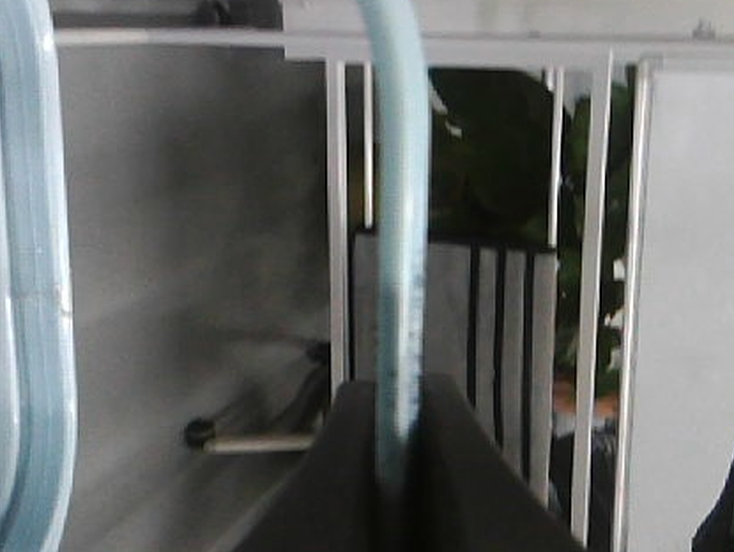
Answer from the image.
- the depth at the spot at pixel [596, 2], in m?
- roughly 1.31 metres
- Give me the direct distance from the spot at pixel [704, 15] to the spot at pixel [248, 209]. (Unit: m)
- roughly 0.91 metres
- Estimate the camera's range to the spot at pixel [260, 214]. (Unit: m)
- roughly 1.78 metres
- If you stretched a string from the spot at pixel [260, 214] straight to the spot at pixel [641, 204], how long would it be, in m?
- roughly 0.91 metres
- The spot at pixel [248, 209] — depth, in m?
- roughly 1.73 metres
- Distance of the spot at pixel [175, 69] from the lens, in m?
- roughly 1.48 metres
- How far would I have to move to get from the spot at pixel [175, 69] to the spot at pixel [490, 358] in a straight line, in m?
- roughly 0.75 metres
